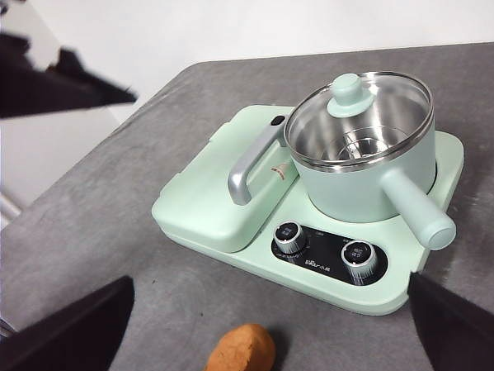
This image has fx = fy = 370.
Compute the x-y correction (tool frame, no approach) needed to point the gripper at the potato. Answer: I'd say 3.0 centimeters to the left and 20.8 centimeters down.
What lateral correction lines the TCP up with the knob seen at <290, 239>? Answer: Approximately 2.2 centimeters to the right.
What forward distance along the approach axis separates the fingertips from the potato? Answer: About 17.2 centimeters along the axis.
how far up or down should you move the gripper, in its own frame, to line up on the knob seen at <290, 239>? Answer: The TCP, moving up or down in the tool frame to center on the knob seen at <290, 239>, needs to go 12.0 centimeters down.
